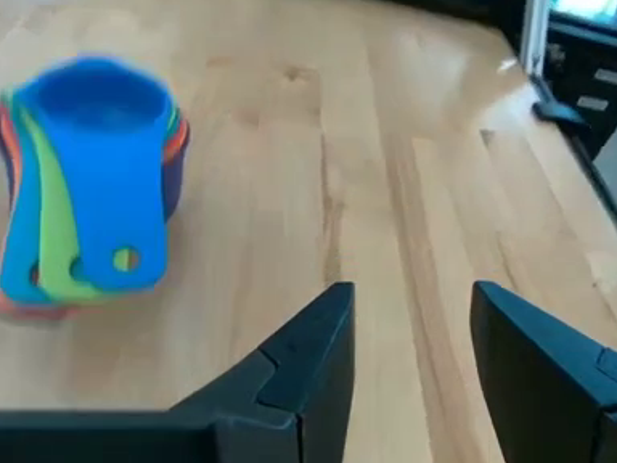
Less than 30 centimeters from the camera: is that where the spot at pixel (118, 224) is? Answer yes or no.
yes
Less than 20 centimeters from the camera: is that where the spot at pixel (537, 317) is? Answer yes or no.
yes
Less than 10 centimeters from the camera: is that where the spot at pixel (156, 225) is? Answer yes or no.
no
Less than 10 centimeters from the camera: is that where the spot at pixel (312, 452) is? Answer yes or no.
yes
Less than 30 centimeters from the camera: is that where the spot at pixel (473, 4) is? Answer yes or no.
no
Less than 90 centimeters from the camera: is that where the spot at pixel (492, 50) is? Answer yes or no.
yes
